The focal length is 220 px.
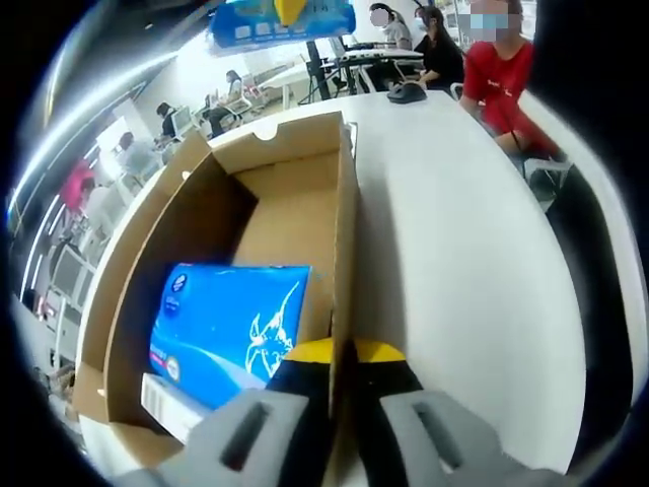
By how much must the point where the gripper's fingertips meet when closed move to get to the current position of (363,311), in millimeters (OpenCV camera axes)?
(21, -1, 33)

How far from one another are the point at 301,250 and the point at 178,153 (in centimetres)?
22.0

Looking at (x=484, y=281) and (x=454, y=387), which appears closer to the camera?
(x=454, y=387)

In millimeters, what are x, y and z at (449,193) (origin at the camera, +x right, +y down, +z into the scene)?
(119, -58, 204)

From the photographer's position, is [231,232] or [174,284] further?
[231,232]

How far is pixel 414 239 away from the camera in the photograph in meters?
0.183

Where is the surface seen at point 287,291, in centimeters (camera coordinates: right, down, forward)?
(-2.9, 2.5, 11.5)

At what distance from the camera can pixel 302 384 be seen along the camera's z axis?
2.77 inches

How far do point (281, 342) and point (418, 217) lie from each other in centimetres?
16.2

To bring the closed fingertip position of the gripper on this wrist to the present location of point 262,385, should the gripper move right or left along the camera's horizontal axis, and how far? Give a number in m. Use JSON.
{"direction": "left", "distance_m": 0.036}

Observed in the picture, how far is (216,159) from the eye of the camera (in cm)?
20.6

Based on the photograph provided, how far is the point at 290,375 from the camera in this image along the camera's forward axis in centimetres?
7.5

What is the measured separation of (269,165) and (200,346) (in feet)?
0.623

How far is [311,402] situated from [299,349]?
0.034 m

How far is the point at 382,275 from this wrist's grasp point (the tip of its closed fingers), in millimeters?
67

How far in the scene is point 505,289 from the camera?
0.135 meters

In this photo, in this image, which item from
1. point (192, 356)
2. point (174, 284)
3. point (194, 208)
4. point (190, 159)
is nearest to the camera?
point (192, 356)

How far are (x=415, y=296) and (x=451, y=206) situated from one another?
0.104 metres

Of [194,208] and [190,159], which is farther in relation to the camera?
[190,159]

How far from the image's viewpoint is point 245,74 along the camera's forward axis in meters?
2.729

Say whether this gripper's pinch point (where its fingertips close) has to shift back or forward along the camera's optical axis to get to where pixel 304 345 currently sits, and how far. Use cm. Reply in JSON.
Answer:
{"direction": "back", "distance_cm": 2.7}

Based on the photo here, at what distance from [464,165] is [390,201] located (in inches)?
4.70

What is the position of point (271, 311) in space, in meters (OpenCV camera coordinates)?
(-0.037, 0.035, 0.109)

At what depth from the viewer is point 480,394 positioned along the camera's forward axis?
98 millimetres

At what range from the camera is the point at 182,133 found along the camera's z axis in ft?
7.166

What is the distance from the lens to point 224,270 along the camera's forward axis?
5.24 inches

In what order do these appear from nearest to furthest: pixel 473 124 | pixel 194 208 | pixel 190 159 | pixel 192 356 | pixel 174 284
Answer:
pixel 192 356 → pixel 174 284 → pixel 194 208 → pixel 190 159 → pixel 473 124
